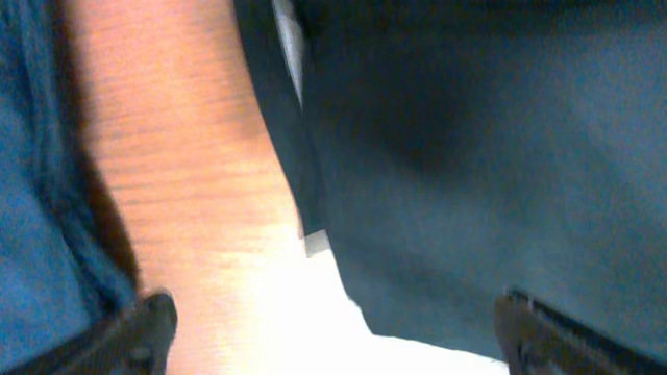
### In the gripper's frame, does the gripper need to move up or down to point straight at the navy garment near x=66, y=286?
Down.

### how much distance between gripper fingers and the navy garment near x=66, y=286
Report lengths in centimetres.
Around 15.5 cm.

